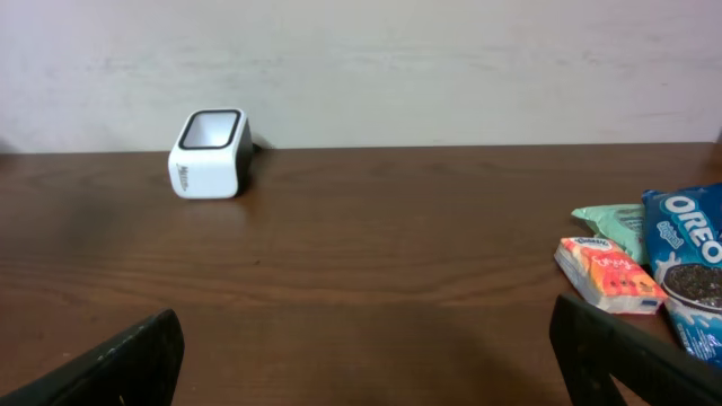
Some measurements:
<question>What is the current distance between the fingertips and the packet seen at [613, 282]? Report lengths in cm.</question>
<answer>about 29.5 centimetres</answer>
<question>Need the left-right offset of the Oreo pack seen at [683, 221] wrt the fingertips. Report lengths in cm.</question>
<answer>right 29.3 centimetres</answer>
<question>How far does the hand need to go straight ahead to be even with the Oreo pack seen at [683, 221]? Report lengths in cm.</question>
<answer>about 22.2 centimetres</answer>
